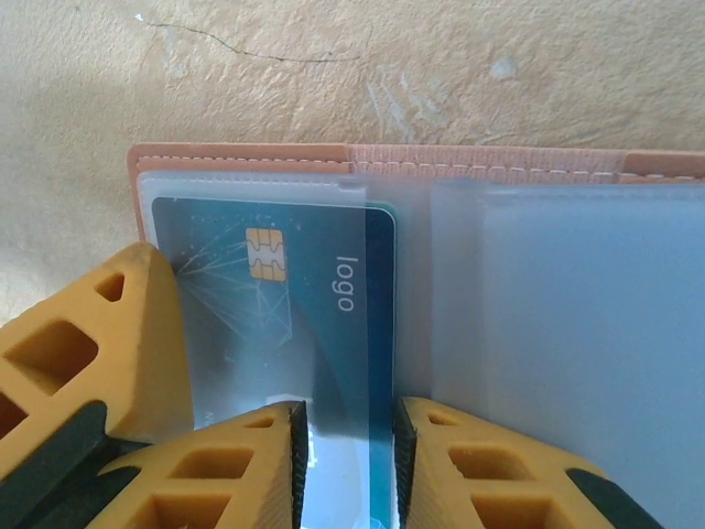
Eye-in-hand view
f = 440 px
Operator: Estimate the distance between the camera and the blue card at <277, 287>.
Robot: 0.091 metres
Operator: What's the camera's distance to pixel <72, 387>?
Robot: 0.064 metres
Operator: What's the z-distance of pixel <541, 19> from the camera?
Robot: 0.063 metres
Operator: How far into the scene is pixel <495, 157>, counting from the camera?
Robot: 0.072 metres
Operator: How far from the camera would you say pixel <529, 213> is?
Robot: 0.068 metres
